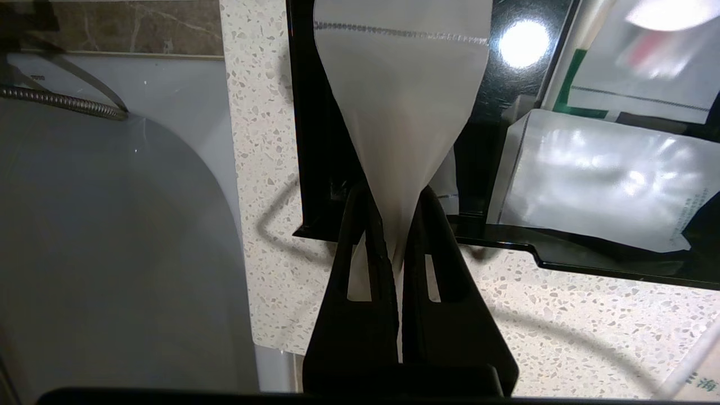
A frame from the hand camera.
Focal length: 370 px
In camera coordinates, the surface at column 607, row 362 has a depth of 24 centimetres.
From the lens, the surface at column 660, row 315 is about 22 centimetres away.
The image puts the surface at column 691, row 80 at a depth of 16 centimetres.
Between the surface at column 108, row 71 and the surface at column 667, row 361, the one that lies farther from the camera is the surface at column 108, row 71.
In camera coordinates, the surface at column 124, row 26 has a depth of 51 centimetres.
The direct distance between the surface at column 108, row 71 and the surface at column 660, row 315 works out to 66 centimetres.
The distance from the camera to the surface at column 162, row 180 is 95 centimetres.
distance from the surface at column 691, row 80 to the surface at column 162, row 180 is roughly 103 centimetres
